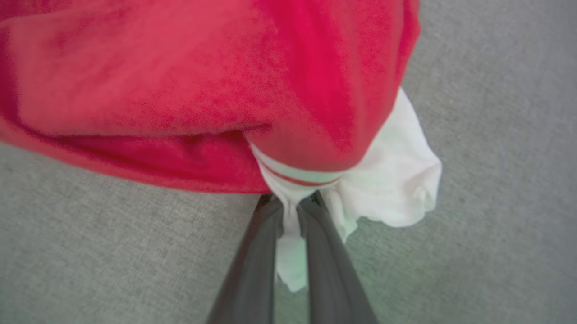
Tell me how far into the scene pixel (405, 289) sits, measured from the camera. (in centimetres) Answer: 10.2
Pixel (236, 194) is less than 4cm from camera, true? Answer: No.
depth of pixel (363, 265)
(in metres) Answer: 0.099
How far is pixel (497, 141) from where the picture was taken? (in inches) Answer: 4.4
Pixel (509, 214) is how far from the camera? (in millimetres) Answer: 111
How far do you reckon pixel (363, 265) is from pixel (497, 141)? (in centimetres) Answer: 9.7
